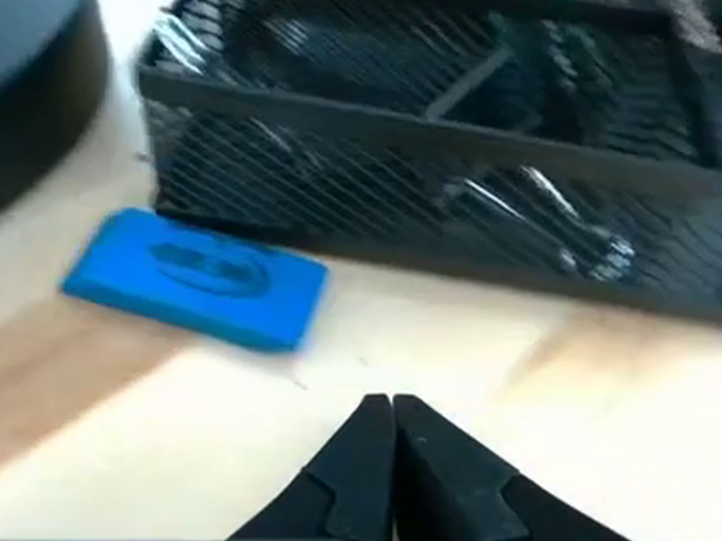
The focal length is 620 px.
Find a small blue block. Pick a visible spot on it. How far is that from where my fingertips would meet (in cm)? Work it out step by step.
Where the fingertips would meet: pixel (397, 428), depth ≈ 11.0 cm
Small blue block: pixel (180, 273), depth ≈ 12.3 cm
Forward = object depth - fingertip depth = 12.3 - 11.0 = 1.3 cm
Right of the fingertips ≈ -4.2 cm
Down from the fingertips ≈ -2.8 cm
Distance = sqrt(forward^2 + right^2 + down^2) = sqrt(1.3^2 + (-4.2)^2 + (-2.8)^2) = 5.2 cm
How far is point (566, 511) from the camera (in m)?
0.065
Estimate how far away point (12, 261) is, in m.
0.123
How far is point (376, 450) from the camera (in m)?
0.082
